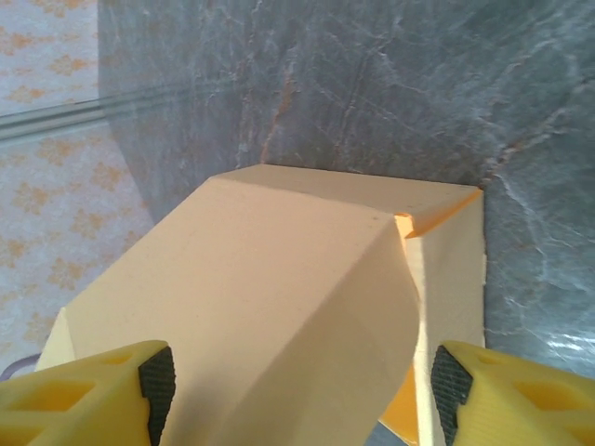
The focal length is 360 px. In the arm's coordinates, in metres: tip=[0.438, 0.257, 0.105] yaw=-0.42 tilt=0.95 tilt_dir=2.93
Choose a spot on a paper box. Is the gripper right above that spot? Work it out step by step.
Paper box: at (290, 283)
Going straight down, the gripper lands at: (305, 354)
Error right in the image ≈ -0.020 m
Error up in the image ≈ 0.003 m
Image right, in the arm's axes = (cos(yaw), sin(yaw)) = (cos(-0.42), sin(-0.42)) = (0.913, -0.408)
Image up, in the arm's axes = (-sin(yaw), cos(yaw)) = (0.408, 0.913)
Move = error right × image right + error up × image up = -0.020 × (0.913, -0.408) + 0.003 × (0.408, 0.913) = (-0.017, 0.011) m
Goal = tip + move = (0.438, 0.257) + (-0.017, 0.011) = (0.421, 0.268) m
Length of the move = √((-0.017)² + 0.011²) = 0.02025 m
Lined up (within 0.02 m)? 0.02025 ≥ 0.02, so no
